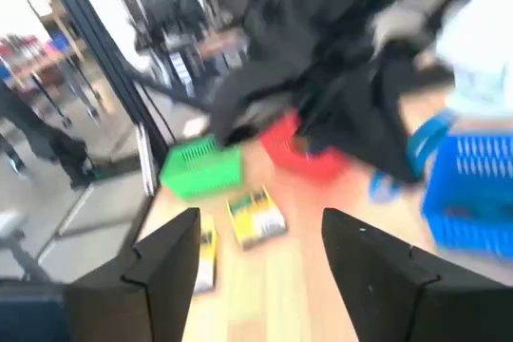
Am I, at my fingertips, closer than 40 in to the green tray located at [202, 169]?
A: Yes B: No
A
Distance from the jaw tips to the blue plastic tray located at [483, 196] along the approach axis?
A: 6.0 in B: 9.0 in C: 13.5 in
B
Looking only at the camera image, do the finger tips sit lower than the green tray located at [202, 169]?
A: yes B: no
A
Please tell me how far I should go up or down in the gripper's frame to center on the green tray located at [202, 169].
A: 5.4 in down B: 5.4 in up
A
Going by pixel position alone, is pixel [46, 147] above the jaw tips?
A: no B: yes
B
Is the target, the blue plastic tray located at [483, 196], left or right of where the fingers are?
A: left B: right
B
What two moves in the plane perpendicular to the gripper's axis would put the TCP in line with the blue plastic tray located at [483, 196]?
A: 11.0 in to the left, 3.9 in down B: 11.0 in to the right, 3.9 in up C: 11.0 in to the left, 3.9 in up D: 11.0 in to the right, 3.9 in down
D
